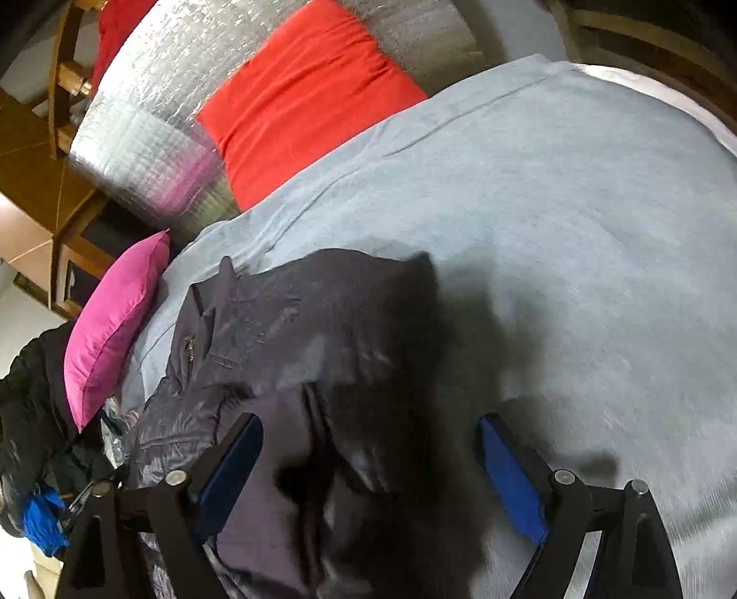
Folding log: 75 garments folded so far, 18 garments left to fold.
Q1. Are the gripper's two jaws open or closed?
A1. Open

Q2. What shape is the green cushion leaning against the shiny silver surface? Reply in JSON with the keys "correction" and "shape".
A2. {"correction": "The cushion against the silver surface is red, not green.", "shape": "roughly square"}

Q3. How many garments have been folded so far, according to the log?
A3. The log says 75 garments have been folded so far.

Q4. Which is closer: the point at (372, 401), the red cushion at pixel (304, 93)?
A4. the point at (372, 401)

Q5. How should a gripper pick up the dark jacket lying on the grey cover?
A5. Pinch a thick fold of the fabric and lift slowly, so the zip doesn't snag on the cover.

